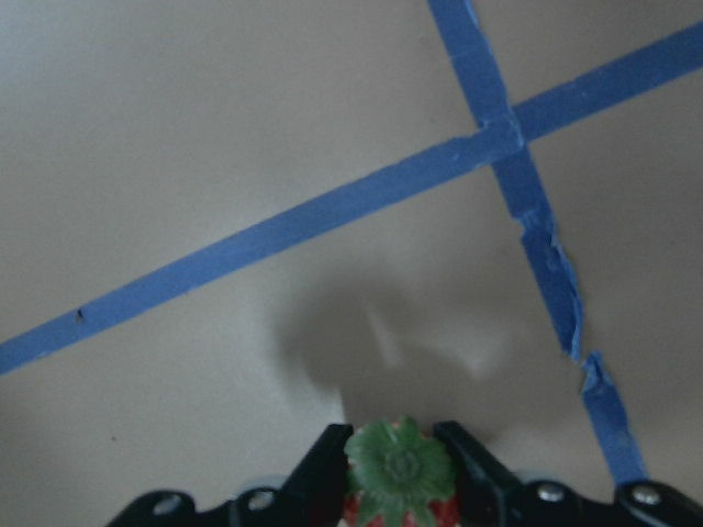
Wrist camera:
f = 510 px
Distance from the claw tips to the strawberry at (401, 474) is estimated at 3.3 centimeters.
